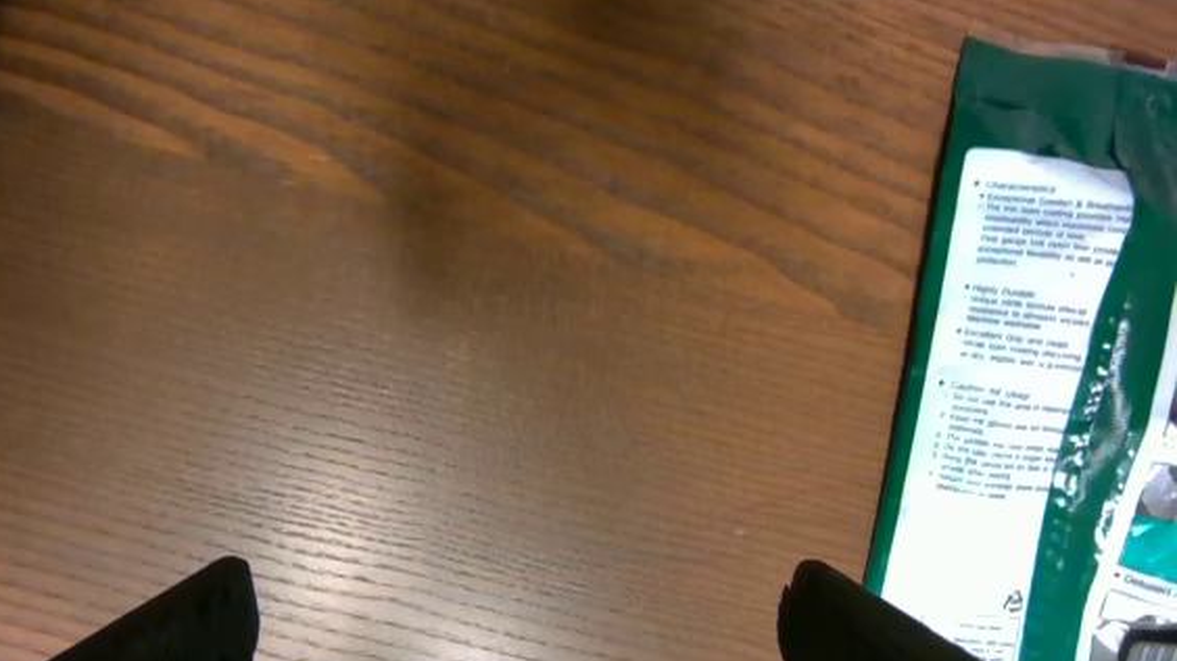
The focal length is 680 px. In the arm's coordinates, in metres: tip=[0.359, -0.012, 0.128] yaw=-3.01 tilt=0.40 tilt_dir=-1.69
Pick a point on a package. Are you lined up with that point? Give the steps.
Package: pixel (1059, 165)
Going straight down, the gripper lands at: (469, 426)
Error right in the picture: about 0.204 m
Error up in the picture: about 0.093 m
Picture right, in the arm's axes = (cos(yaw), sin(yaw)) = (cos(-3.01), sin(-3.01)) = (-0.991, -0.131)
Picture up, in the arm's axes = (-sin(yaw), cos(yaw)) = (0.131, -0.991)
Move = error right * picture right + error up * picture up = 0.204 * (-0.991, -0.131) + 0.093 * (0.131, -0.991) = (-0.190, -0.119) m
Target = tip + move = (0.359, -0.012) + (-0.190, -0.119) = (0.169, -0.131) m
Distance to move = sqrt((-0.190)^2 + (-0.119)^2) = 0.224 m
Lined up (within 0.02 m)? 0.224 >= 0.02, so no
